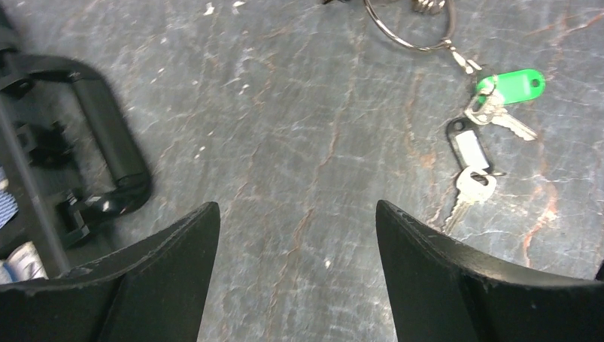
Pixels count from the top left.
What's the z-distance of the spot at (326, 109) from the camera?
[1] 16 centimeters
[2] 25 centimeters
[2] 25 centimeters
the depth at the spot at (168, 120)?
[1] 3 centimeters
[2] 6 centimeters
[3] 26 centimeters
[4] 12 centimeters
[3] 26 centimeters
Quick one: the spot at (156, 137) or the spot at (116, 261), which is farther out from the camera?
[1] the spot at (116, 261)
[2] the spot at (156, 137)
[2] the spot at (156, 137)
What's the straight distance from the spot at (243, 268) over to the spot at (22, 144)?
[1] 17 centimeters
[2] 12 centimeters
[1] 17 centimeters
